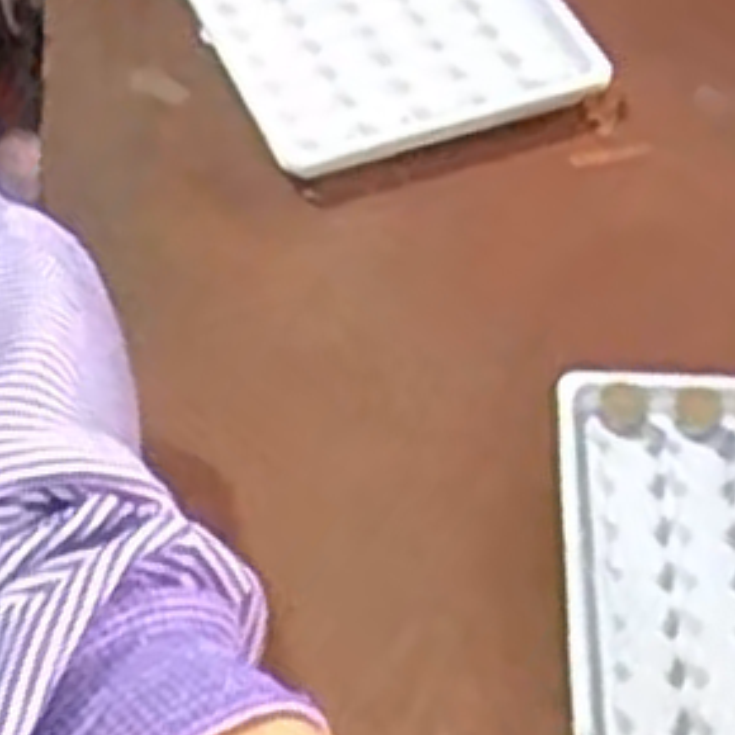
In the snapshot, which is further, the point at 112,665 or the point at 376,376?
the point at 376,376

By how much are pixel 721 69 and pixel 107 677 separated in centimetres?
30.3

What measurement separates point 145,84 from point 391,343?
11.0 cm

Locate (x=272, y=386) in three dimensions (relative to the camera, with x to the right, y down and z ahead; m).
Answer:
(-0.023, 0.005, 0.411)

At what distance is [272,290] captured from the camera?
425 millimetres

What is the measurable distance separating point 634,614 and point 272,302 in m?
0.12

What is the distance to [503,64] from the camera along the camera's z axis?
46.7 cm

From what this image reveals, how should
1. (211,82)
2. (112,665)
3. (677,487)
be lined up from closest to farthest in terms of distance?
(112,665) < (677,487) < (211,82)

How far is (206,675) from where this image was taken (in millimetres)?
248

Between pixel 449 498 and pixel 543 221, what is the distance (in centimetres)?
9.3

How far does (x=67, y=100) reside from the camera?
467 millimetres

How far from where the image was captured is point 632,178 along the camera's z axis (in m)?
0.46

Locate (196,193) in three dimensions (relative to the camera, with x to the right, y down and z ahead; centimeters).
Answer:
(-4.5, -4.6, 44.5)

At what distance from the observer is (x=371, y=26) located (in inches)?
18.82

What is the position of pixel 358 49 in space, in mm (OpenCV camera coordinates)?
(-3, -89, 472)

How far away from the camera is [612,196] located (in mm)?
455

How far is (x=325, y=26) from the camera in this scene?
18.78 inches

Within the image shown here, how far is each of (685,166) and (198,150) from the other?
0.428ft

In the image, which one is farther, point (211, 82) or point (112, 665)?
point (211, 82)

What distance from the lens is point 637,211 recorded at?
1.486ft

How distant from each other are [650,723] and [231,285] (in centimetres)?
15.3

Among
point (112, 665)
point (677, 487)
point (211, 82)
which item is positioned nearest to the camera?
point (112, 665)
